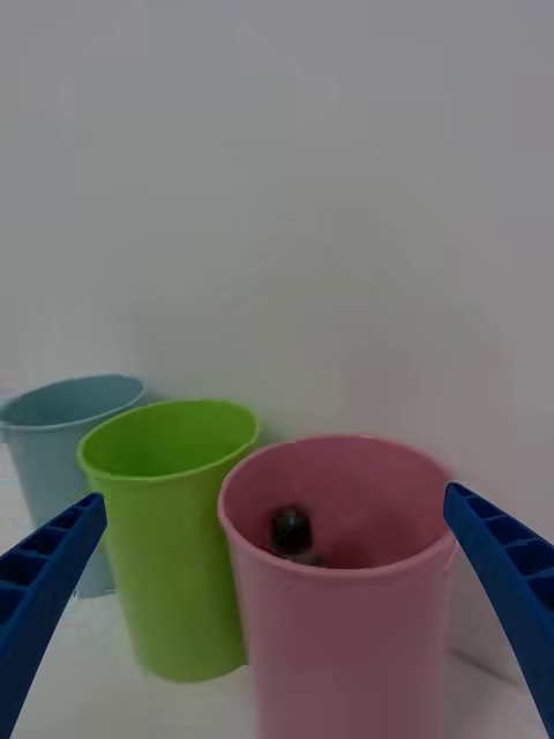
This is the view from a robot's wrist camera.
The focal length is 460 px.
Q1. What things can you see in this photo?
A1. Three bins, a dark object, a pale wall, blue gripper fingers

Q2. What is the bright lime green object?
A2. It is an open, round bin with tall sides.

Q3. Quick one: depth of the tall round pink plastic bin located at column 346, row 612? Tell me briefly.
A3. Maybe 24.6 cm.

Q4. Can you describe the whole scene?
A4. Three open bins, one pale blue, one green and one pink, stand in a row on a light surface in front of a plain pale wall. The pink one is nearest and has something dark inside it. Two blue gripper fingers reach in from the left and right edges.

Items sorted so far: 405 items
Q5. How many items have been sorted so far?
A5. So far, 405 items have been sorted.

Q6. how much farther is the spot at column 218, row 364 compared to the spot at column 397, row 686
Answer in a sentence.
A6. It's 23.2 cm deeper.

